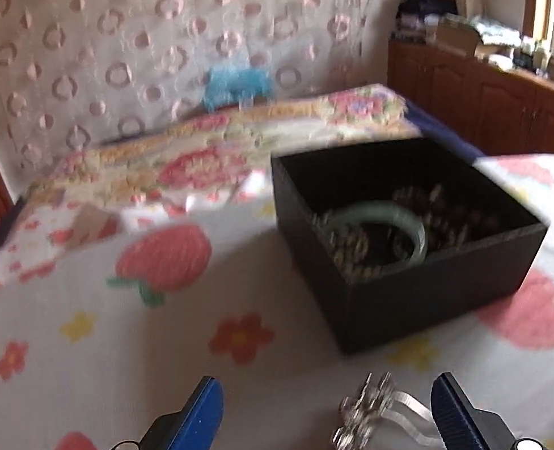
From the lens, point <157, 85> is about 1.8m away.
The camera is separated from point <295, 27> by 1.8m.
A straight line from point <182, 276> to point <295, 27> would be 2.0m long.
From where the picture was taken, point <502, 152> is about 1.3m away.
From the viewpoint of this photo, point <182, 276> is 0.2m away.
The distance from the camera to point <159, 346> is 0.2m.
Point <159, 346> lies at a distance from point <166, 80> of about 1.9m.
